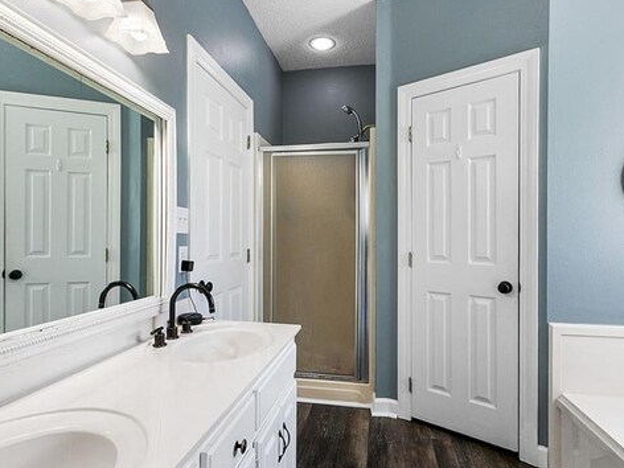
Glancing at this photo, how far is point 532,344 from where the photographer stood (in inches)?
72.4

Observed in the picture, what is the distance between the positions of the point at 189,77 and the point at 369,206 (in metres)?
1.40

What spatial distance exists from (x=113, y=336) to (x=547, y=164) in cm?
206

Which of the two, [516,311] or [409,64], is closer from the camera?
[516,311]

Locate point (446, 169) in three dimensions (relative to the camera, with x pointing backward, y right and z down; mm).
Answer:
(-2156, 799, -377)

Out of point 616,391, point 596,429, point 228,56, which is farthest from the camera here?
point 228,56

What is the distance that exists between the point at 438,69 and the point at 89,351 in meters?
2.28

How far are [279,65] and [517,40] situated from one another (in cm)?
214

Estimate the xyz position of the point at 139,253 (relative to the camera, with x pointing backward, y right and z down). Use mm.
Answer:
(-1334, -634, 73)

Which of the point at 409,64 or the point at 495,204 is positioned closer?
the point at 495,204

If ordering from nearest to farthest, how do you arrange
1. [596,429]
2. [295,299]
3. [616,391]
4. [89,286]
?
[89,286] → [596,429] → [616,391] → [295,299]

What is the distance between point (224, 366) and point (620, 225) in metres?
1.93

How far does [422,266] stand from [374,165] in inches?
29.4

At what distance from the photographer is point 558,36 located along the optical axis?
5.99ft

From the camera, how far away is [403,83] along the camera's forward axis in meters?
2.37

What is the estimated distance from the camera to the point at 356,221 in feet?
8.61

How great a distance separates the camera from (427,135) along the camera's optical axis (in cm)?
223

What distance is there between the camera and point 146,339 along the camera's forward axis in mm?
1350

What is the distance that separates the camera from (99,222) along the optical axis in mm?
1145

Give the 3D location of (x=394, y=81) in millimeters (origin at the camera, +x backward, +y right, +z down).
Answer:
(-2397, 543, -995)

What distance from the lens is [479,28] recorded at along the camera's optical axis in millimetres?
2089

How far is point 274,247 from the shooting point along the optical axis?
277 cm

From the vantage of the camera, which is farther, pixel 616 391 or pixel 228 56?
pixel 228 56
